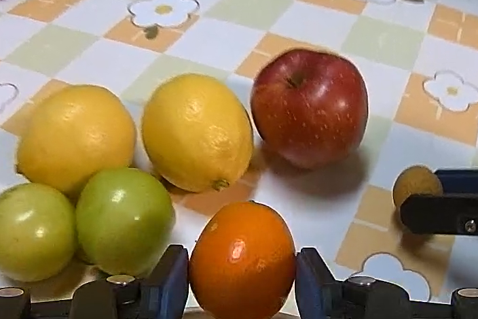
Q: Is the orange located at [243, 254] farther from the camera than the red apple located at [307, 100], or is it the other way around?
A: The red apple.
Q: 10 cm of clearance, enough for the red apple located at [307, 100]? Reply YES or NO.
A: YES.
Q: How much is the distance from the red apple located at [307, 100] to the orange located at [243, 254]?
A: 11.3 cm.
